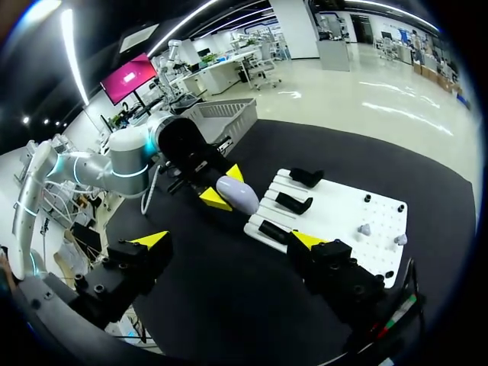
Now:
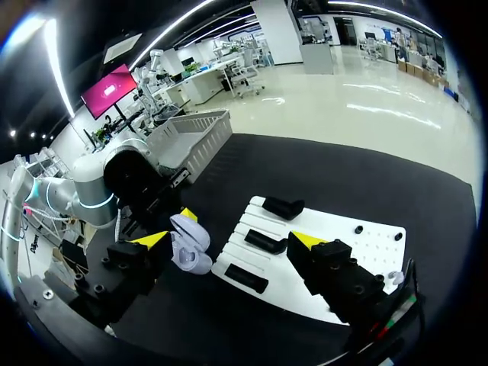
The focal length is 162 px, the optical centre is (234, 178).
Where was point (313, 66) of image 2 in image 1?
[329, 62]
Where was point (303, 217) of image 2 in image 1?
[321, 186]
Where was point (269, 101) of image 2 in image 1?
[285, 95]
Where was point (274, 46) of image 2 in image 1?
[291, 41]
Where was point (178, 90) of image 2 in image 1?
[194, 80]
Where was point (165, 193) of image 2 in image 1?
[212, 156]
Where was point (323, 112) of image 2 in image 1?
[338, 108]
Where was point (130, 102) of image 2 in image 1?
[145, 91]
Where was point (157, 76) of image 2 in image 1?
[174, 66]
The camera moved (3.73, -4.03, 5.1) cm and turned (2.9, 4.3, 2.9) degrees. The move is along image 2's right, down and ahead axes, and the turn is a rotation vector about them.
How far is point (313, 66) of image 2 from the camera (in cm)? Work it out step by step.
Match in image 1: (329, 62)
Lens distortion: too large to triangulate
Depth by eye: about 269.2 cm
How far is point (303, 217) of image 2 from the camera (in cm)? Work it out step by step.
Match in image 1: (321, 186)
Lens distortion: too large to triangulate
Depth by eye: about 23.7 cm
